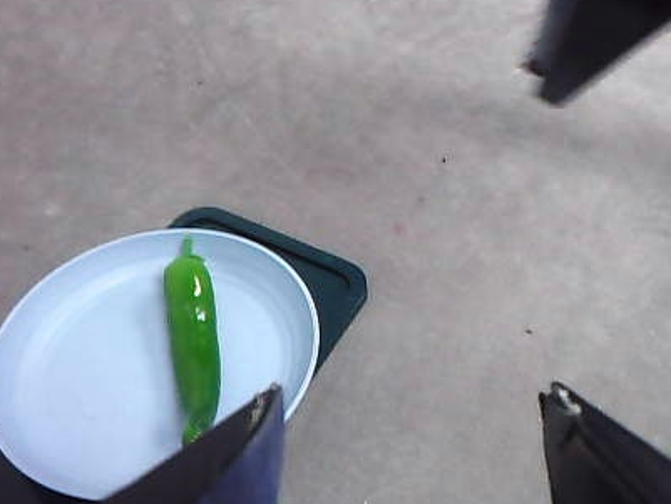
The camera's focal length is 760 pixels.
Relative to the camera, pixel column 665, row 483 sits at a depth of 0.09 metres.
Relative to the camera, pixel column 327, row 385 sits at a depth of 0.49 metres.
Relative to the camera, pixel column 432, row 444 sits at a depth of 0.46 metres.
Relative to the camera, pixel column 367, row 236 sits at a depth of 0.58 metres.
Relative to the camera, pixel column 320, row 64 sits at a depth of 0.73 metres.
Relative to the camera, pixel column 231, row 116 sits at a depth of 0.69 metres.
In this image, the depth of pixel column 516, row 245 is roughly 0.57 metres.
Pixel column 327, row 385 lies at a distance from pixel column 231, row 116 of about 0.29 metres.
